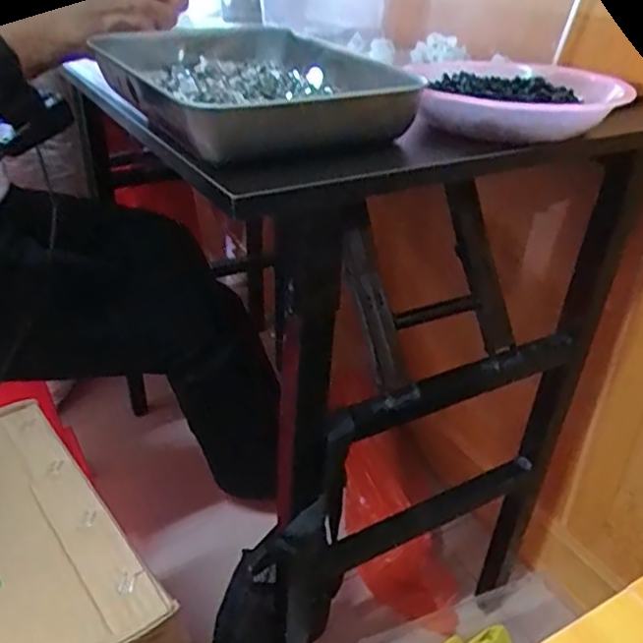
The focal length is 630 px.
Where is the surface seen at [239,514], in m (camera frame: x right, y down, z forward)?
(-0.138, 0.324, 1.063)

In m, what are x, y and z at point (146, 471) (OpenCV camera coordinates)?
(-0.305, 0.262, 1.108)

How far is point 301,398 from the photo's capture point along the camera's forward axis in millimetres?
544

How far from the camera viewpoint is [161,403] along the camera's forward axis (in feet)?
4.296

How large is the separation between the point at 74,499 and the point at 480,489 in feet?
1.589

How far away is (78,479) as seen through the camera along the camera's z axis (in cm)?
53.1

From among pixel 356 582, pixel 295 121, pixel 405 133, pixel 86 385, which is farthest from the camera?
pixel 86 385

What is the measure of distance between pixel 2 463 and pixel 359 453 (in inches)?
24.40

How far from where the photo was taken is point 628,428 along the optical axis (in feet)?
2.655

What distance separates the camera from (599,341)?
2.674 feet

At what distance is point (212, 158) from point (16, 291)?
41.3 cm

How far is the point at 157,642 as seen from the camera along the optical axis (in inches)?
17.24

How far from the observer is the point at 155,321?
0.906 metres

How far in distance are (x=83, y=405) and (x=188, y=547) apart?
0.411m

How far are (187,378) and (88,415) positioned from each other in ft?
1.702

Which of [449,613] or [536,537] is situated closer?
[449,613]

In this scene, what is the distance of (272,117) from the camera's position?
429 mm

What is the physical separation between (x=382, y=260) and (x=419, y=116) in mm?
648

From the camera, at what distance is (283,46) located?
0.640 m

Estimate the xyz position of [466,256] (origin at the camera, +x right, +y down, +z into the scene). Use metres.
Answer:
(0.146, -0.066, 0.639)

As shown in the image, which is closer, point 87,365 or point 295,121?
point 295,121

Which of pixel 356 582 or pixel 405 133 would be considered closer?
pixel 405 133

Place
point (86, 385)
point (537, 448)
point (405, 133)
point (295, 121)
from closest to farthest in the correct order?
point (295, 121), point (405, 133), point (537, 448), point (86, 385)
